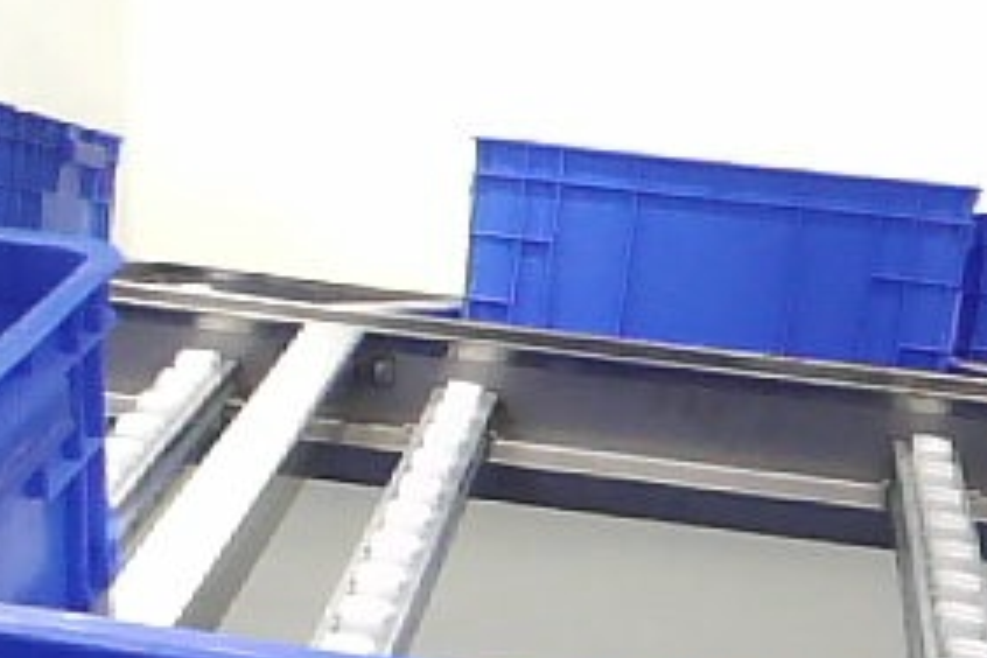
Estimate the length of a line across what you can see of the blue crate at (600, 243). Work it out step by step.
True span ≈ 42.0 cm
Opposite edges: (473, 230), (961, 280)
Span in pixels = √((961 − 473)² + (280 − 230)²) = 491 px
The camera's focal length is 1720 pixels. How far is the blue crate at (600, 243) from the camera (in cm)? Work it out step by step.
Distance = focal length × true span ÷ span in pixels = 1720 × 42.0 ÷ 491 = 147.1 cm
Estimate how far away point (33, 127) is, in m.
1.81
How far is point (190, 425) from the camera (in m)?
1.05
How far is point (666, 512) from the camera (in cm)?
112.5
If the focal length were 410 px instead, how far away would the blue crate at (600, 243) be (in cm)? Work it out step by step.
Distance = focal length × true span ÷ span in pixels = 410 × 42.0 ÷ 491 = 35.1 cm
